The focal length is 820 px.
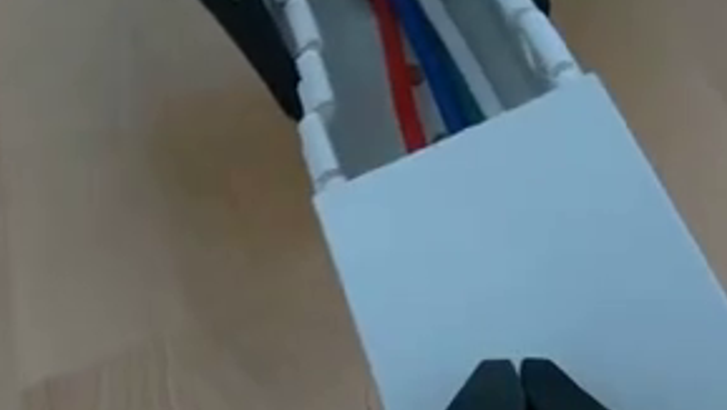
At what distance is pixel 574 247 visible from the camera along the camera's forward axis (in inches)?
4.20

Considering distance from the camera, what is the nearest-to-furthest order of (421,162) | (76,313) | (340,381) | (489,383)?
(489,383) → (421,162) → (340,381) → (76,313)

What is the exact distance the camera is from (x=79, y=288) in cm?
18.2

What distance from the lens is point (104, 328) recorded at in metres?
0.175

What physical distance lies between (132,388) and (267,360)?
0.030 m

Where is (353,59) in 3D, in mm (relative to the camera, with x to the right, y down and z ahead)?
(-1, -24, 140)

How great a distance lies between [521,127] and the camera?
11.7cm

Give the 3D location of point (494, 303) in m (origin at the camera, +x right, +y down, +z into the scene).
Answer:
(0.017, 0.013, 0.107)

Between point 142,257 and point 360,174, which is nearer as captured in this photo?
point 360,174

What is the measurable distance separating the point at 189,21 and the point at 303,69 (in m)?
0.080

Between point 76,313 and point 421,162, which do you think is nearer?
point 421,162

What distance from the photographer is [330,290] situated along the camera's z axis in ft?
0.524

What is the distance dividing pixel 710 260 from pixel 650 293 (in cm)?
4.2

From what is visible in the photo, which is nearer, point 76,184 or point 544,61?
point 544,61

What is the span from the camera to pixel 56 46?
220 millimetres

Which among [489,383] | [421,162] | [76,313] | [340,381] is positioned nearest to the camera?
[489,383]

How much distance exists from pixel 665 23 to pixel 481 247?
7.8cm

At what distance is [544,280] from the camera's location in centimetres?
10.6

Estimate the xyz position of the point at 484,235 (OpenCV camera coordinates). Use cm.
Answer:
(1.7, 0.4, 11.1)

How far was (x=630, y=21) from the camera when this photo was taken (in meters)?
0.163

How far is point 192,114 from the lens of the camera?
0.633 feet

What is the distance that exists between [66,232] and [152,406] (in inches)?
1.99
